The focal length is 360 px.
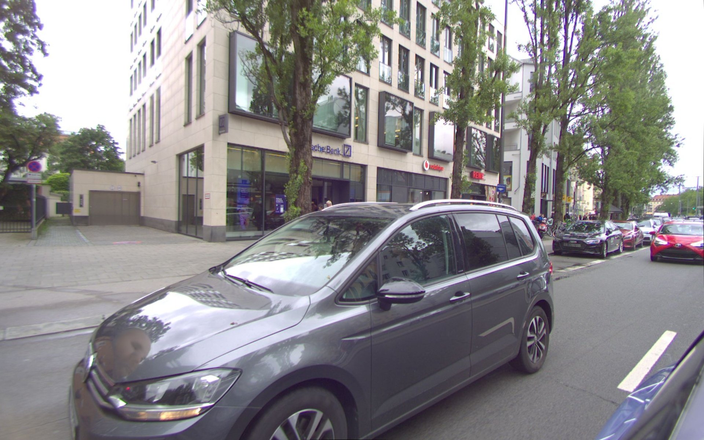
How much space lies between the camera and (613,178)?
3854 cm

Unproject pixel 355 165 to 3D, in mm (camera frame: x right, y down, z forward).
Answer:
(521, -2873, 21771)

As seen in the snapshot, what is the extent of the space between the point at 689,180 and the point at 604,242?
62.3 meters

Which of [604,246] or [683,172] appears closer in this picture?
[604,246]

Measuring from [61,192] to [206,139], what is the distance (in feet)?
87.2

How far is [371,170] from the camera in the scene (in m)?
21.3

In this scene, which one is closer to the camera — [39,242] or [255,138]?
[39,242]

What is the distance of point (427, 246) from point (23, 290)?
6738 mm

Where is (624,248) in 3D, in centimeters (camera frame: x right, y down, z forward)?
(1213, 136, 1594)

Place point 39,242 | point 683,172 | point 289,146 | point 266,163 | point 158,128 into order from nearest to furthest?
1. point 289,146
2. point 39,242
3. point 266,163
4. point 158,128
5. point 683,172

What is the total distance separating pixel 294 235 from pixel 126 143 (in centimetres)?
3400

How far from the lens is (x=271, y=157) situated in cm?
1744

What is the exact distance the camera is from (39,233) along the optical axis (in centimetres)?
1529

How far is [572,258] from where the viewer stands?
1322 centimetres

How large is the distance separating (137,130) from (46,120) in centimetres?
577

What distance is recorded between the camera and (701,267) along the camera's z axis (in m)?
11.3

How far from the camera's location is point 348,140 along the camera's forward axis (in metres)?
19.8

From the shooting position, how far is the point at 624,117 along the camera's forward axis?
24.6 meters

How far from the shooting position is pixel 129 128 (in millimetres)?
30372

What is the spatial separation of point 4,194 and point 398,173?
27422 mm

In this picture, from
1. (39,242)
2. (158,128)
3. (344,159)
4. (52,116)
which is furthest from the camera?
(52,116)

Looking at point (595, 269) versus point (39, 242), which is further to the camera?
point (39, 242)

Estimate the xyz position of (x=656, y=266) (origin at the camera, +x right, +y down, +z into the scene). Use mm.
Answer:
(9739, 1544, 11450)
